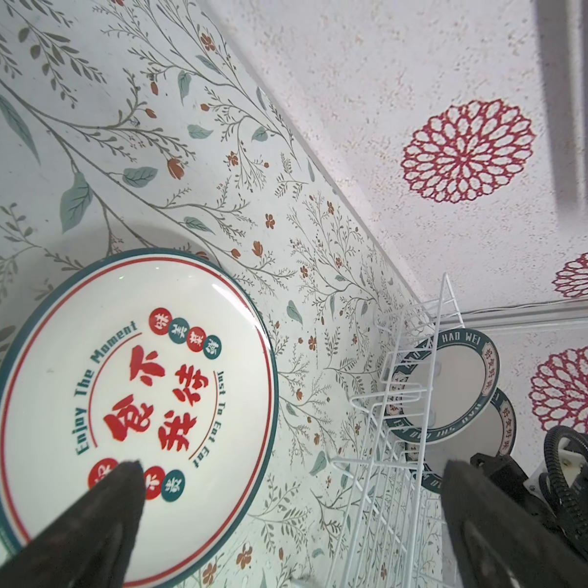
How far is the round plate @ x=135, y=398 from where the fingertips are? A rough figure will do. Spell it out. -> one hundred sixty-eight millimetres
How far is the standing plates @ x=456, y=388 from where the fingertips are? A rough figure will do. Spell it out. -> four hundred twenty millimetres
